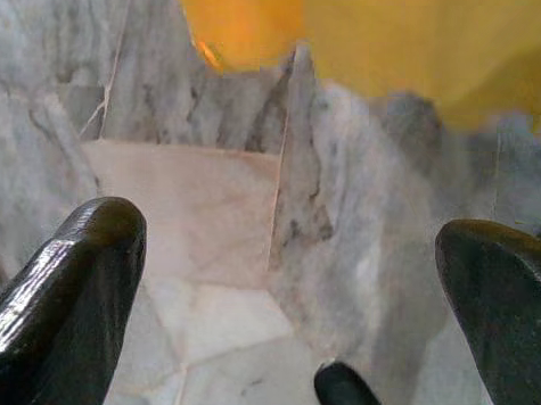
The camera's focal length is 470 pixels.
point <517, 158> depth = 64.5 cm.
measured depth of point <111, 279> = 7.8 cm.
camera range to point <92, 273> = 7.0 cm.
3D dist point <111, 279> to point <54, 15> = 88.1 cm.
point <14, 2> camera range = 82.6 cm.
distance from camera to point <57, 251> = 7.1 cm.
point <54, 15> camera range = 80.7 cm.
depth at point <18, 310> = 6.0 cm.
